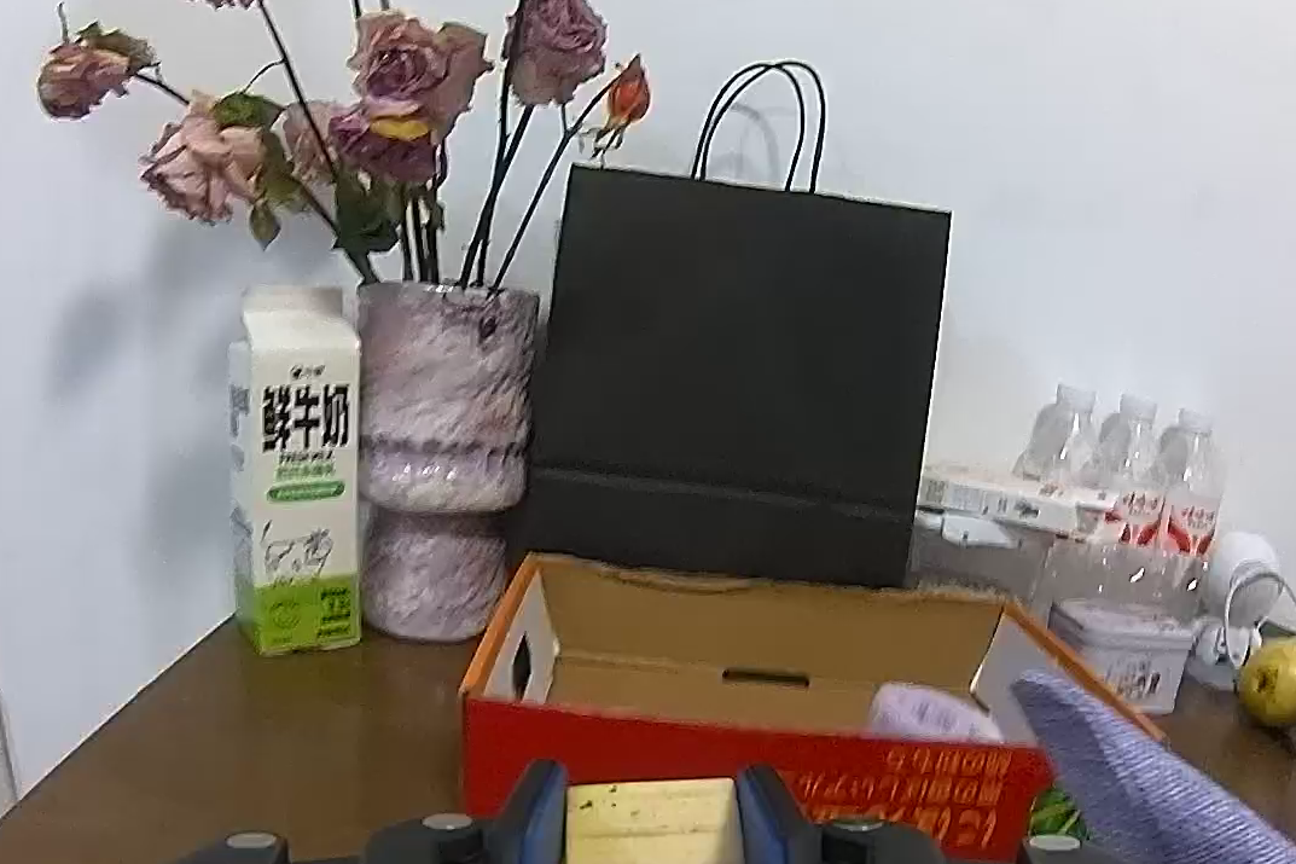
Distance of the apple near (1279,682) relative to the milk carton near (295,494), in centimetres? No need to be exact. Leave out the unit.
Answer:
70
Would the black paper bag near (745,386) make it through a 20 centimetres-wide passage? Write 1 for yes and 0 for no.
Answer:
0
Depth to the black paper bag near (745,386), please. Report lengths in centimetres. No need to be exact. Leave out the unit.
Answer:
56
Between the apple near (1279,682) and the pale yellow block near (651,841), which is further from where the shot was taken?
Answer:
apple
